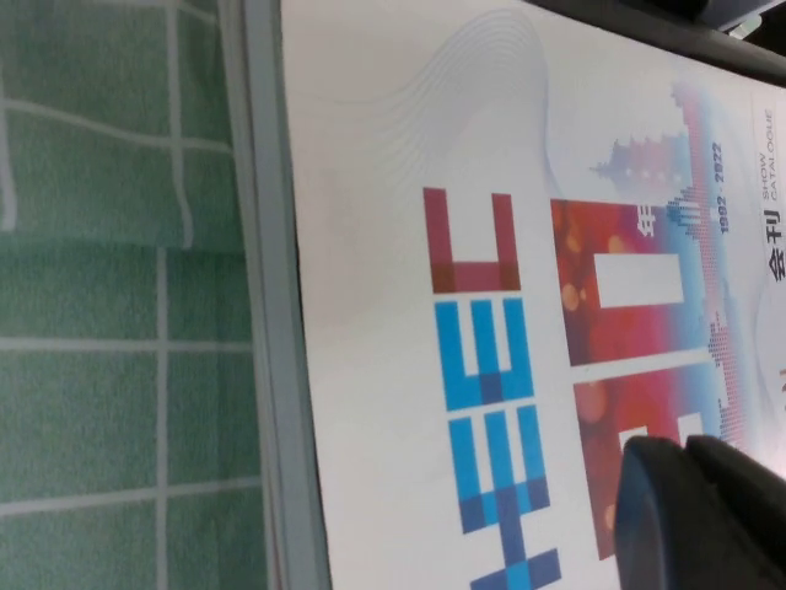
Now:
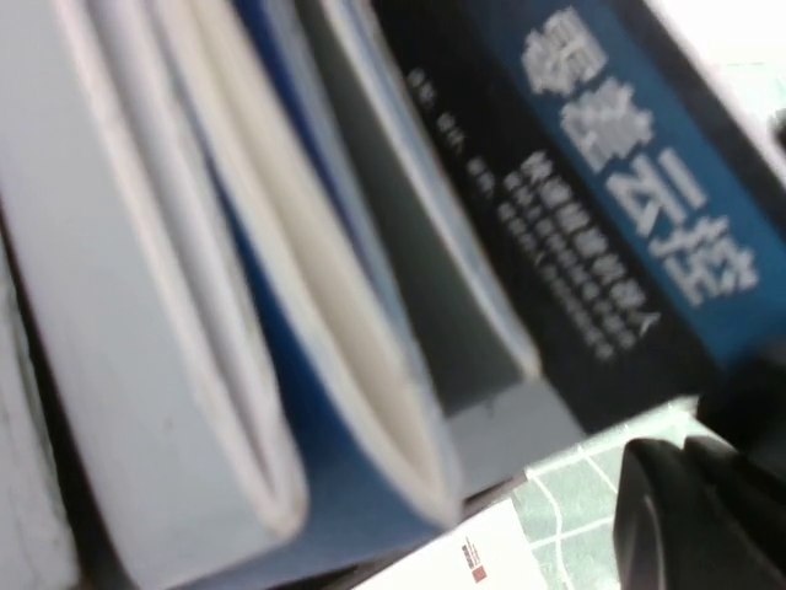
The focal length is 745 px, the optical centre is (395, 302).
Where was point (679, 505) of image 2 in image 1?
on the gripper
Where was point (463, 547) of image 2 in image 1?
out of view
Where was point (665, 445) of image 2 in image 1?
on the gripper
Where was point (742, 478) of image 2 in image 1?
on the gripper
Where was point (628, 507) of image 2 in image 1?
on the gripper
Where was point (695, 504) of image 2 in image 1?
on the gripper
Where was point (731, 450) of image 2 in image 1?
on the gripper
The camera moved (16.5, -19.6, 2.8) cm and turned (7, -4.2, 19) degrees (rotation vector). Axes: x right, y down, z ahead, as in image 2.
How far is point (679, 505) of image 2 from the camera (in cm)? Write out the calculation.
In image 1: it moves with the camera, so can't triangulate
Depth by eye ≈ 9.2 cm
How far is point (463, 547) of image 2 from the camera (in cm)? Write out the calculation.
In image 1: out of view, so can't triangulate
Depth by eye ≈ 30.0 cm
